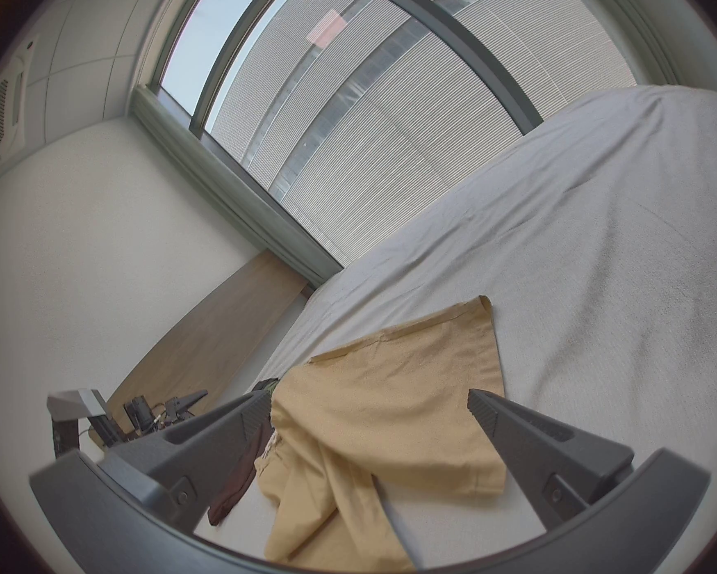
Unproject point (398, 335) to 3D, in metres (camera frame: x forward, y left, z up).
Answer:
(0.348, -0.067, -0.081)

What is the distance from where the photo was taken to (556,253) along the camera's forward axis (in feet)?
0.678

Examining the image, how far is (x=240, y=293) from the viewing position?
1172 mm

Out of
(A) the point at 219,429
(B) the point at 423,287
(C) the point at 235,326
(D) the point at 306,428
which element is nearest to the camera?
(A) the point at 219,429

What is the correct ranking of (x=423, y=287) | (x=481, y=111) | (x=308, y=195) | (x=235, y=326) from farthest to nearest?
(x=308, y=195) > (x=235, y=326) > (x=481, y=111) > (x=423, y=287)

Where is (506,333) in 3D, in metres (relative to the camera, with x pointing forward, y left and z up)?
(0.201, -0.164, -0.052)

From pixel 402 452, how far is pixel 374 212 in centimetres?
121.9

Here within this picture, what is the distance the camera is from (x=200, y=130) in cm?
116.4

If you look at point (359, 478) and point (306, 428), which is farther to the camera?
point (306, 428)

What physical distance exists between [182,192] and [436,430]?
1.936 metres

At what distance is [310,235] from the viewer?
1.430 m

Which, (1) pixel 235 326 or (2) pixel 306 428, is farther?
(1) pixel 235 326

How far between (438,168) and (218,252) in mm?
1422

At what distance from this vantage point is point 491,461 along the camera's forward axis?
0.107 metres

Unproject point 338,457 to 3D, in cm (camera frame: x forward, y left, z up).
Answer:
(20.9, 2.5, -20.1)

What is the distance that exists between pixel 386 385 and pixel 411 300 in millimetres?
191

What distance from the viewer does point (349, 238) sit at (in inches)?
54.20

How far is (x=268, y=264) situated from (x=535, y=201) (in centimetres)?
144.2

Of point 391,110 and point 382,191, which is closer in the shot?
point 391,110

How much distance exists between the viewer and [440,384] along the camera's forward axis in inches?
8.40

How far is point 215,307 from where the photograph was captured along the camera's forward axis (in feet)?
3.438

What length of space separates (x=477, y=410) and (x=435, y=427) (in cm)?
11.7

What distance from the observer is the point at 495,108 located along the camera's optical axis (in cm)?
69.7
